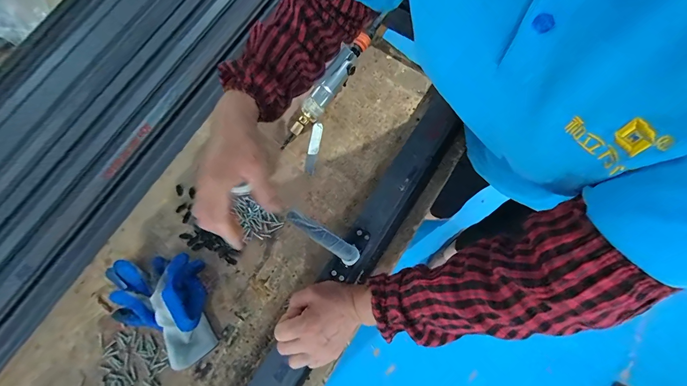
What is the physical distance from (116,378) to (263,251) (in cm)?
30.4

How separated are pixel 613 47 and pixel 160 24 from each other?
69.4 centimetres

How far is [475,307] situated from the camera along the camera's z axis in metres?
0.28

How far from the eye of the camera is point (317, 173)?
555 mm

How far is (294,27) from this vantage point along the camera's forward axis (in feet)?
1.16

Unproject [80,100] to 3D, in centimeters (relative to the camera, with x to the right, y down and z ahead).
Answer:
(-47.6, -16.8, 53.2)

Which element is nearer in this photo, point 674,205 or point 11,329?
point 674,205

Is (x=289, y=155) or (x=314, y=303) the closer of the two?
(x=314, y=303)

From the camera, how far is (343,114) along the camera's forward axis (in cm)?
58.0

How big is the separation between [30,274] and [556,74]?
0.72 meters

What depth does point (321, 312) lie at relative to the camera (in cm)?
38.8

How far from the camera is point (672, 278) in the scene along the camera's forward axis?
18.0 cm

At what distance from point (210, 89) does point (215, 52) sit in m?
0.07

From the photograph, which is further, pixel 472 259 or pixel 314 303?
pixel 314 303

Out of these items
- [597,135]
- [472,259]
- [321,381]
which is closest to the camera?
[597,135]

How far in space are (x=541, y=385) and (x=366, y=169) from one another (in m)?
1.48

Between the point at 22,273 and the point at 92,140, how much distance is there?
23.8 centimetres

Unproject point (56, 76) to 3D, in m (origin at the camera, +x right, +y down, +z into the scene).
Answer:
(-0.515, -0.210, 0.528)

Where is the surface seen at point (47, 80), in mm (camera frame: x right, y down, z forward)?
(-534, -203, 530)

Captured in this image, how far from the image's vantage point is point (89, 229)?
51.7 cm

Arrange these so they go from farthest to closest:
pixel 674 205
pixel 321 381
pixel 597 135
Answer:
pixel 321 381 → pixel 597 135 → pixel 674 205

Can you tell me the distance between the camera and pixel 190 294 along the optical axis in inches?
18.38

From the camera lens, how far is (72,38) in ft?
1.78
